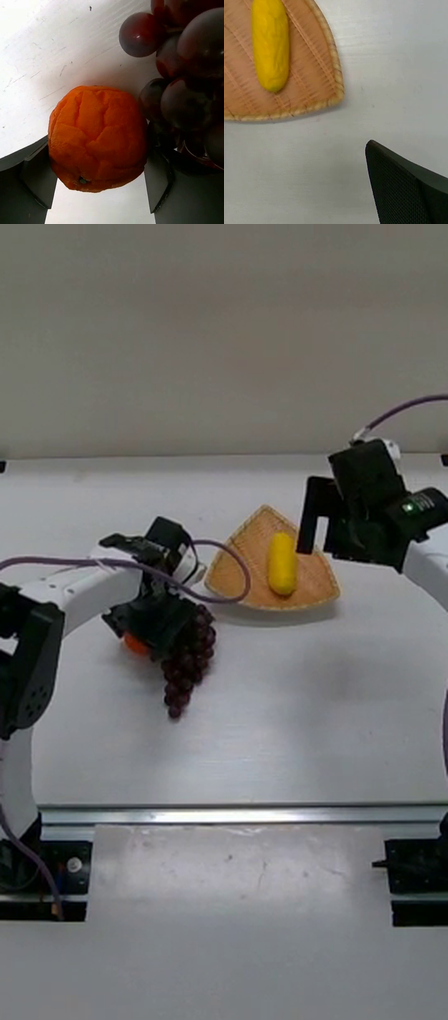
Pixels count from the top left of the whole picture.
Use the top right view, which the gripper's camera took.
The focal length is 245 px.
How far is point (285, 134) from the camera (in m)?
0.355
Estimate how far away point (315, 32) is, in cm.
31.4
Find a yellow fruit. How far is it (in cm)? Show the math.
Position in the image: (270, 40)
Edges: (252, 41), (289, 41)
Span in pixels = 289 - 252 = 37 px
True span ≈ 4.6 cm
Depth = focal length * true span / span in pixels = 245 * 4.6 / 37 = 30.5 cm
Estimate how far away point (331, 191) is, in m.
0.357
